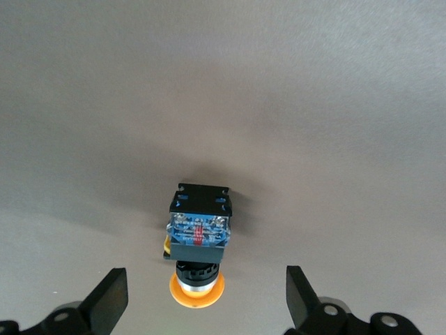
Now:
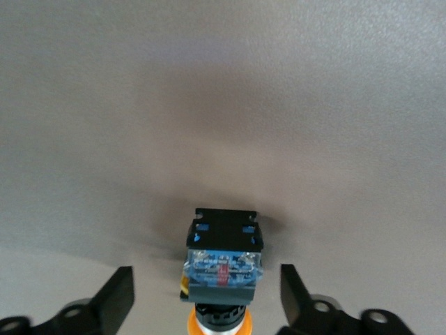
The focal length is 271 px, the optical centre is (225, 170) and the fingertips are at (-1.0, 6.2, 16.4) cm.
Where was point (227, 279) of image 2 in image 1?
[202, 239]
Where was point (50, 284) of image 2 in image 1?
[52, 248]
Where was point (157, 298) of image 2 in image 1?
[144, 264]
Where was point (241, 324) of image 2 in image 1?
[214, 282]
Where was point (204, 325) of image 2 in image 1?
[183, 281]
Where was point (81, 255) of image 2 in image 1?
[80, 221]
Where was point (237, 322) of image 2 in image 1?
[210, 279]
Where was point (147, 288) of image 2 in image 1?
[136, 254]
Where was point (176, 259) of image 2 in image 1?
[161, 228]
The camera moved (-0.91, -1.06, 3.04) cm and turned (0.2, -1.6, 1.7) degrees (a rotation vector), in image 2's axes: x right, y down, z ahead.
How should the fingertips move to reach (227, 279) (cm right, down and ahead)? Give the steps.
Match in image 1: (202, 239)
Lens distortion: small
Without the rotation = (202, 239) rotated by (-0.2, 1.6, -1.7) degrees = (212, 240)
Disparity in y = 240 - 279 = -39 px
Pixels from centre = 240 - 170 = 70 px
Depth = (focal length * move down - pixels from centre * move ahead) / disparity = (271 * (-1.06) - 70 * 3.04) / (-39) = (-287.26 - 212.8) / (-39) = -500.06 / (-39) = 12.8 cm
Right of the camera = (x - centre x) * depth / focal length = (227 - 225) * 12.8 / 271 = 0.1 cm
Down from the camera = (y - centre y) * depth / focal length = (279 - 170) * 12.8 / 271 = 5.1 cm
Offset = (right, down, depth) - fingertips = (0.1, 5.1, 12.8) - (-1.0, 6.2, 16.4) = (1.1, -1.1, -3.6) cm
Would closing now pinch that exact spot? maybe
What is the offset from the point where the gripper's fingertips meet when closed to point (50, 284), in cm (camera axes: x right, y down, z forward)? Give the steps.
Match in image 1: (52, 248)
Lens distortion: small
Without the rotation = (52, 248) rotated by (-0.2, 1.6, -1.7) degrees = (65, 253)
Disparity in y = 253 - 284 = -31 px
Pixels from centre = 253 - 170 = 83 px
Depth = (focal length * move down - pixels from centre * move ahead) / disparity = (271 * (-1.06) - 83 * 3.04) / (-31) = (-287.26 - 252.32) / (-31) = -539.58 / (-31) = 17.4 cm
Right of the camera ≈ -11.4 cm
Down from the camera ≈ 7.4 cm
Offset = (right, down, depth) - fingertips = (-11.4, 7.4, 17.4) - (-1.0, 6.2, 16.4) = (-10.4, 1.2, 1.0) cm
Would closing now pinch that exact spot? no
